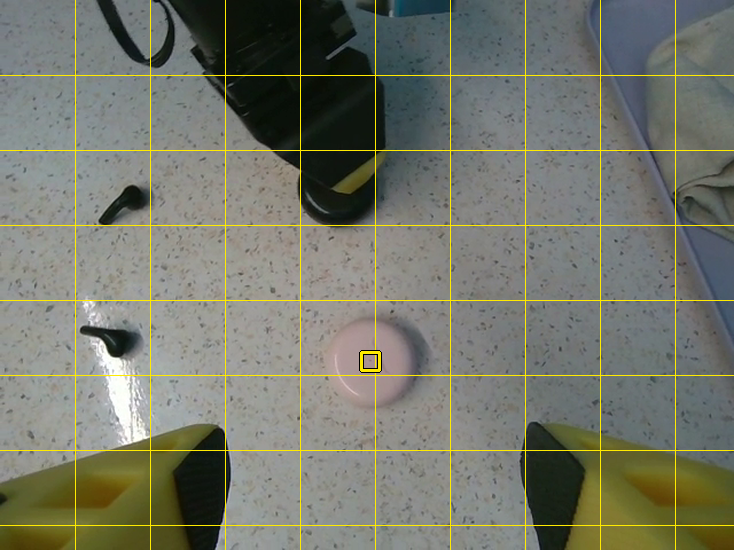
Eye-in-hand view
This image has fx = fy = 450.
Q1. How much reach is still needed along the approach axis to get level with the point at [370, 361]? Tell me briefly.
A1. About 12.9 centimetres along the axis.

